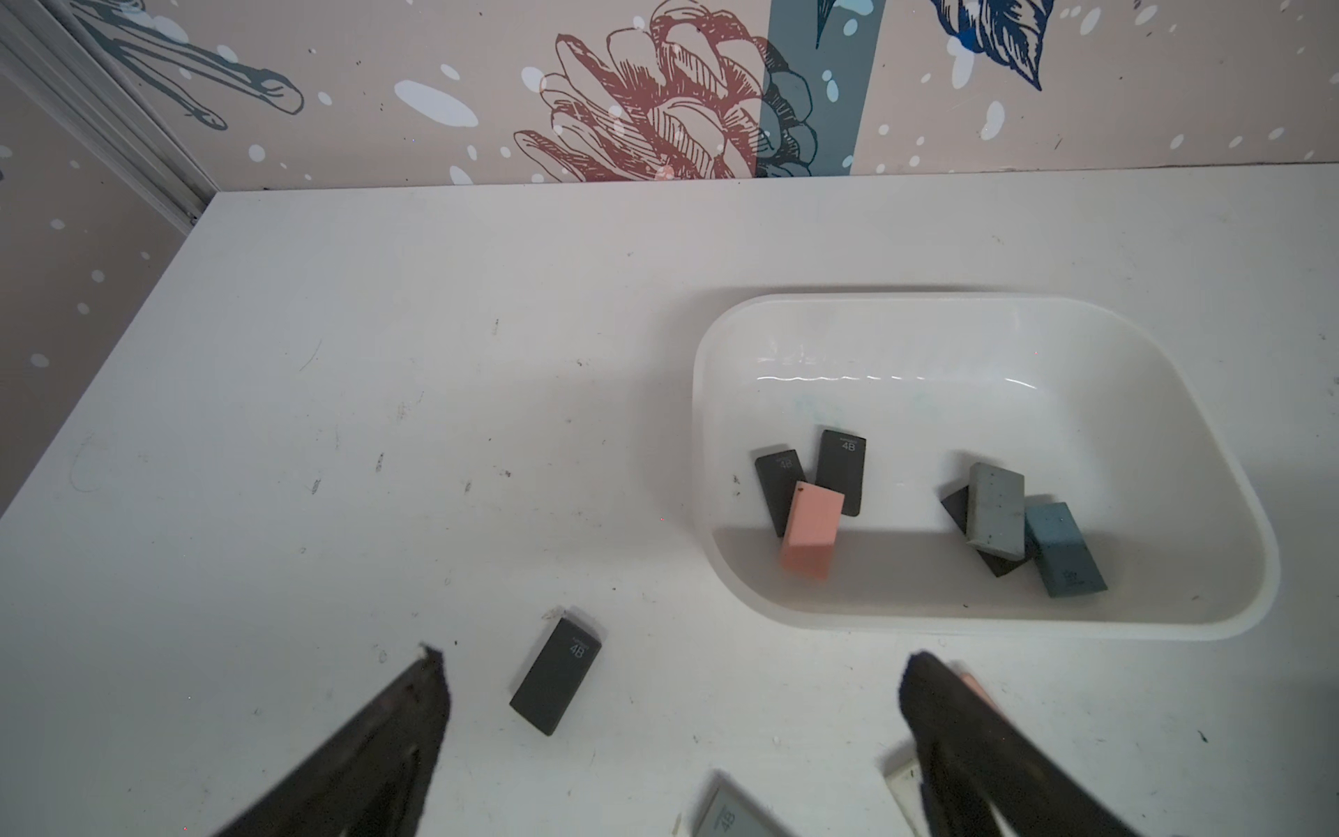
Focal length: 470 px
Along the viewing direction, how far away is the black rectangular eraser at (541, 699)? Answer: Around 23.2 centimetres.
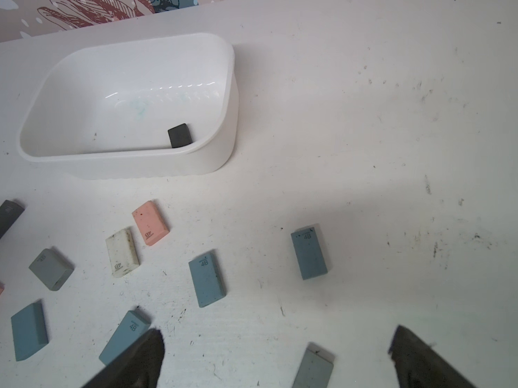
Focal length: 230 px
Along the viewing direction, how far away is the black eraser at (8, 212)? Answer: Around 29.6 centimetres.
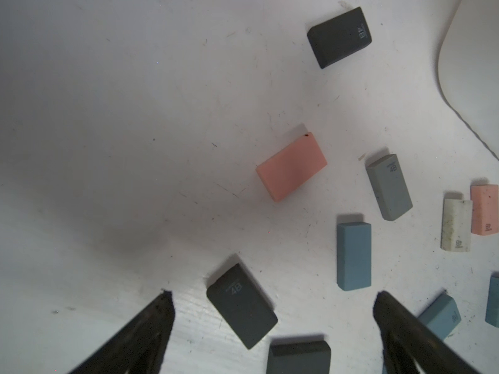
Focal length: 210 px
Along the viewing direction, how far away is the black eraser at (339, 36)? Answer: Around 14.7 centimetres.
